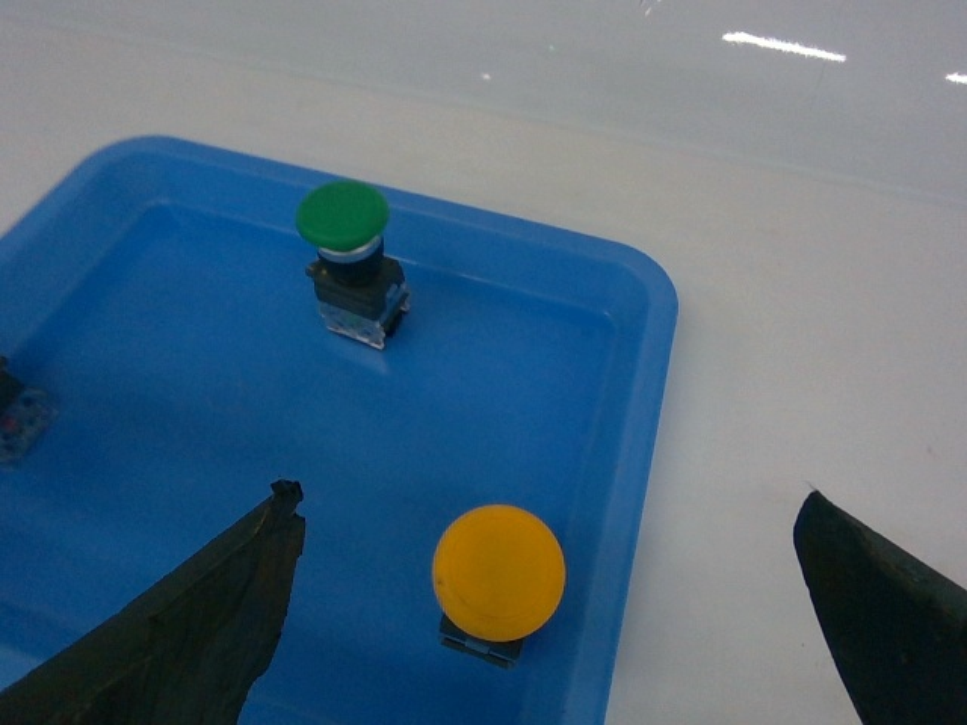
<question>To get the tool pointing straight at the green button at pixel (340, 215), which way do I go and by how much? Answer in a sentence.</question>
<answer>Move 3.0 inches left and 0.1 inches up.</answer>
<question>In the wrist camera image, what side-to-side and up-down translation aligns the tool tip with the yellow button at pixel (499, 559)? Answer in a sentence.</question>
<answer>Move the gripper 0.4 inches left and 2.5 inches down.</answer>
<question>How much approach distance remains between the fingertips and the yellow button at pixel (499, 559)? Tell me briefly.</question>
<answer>1.9 inches more.</answer>
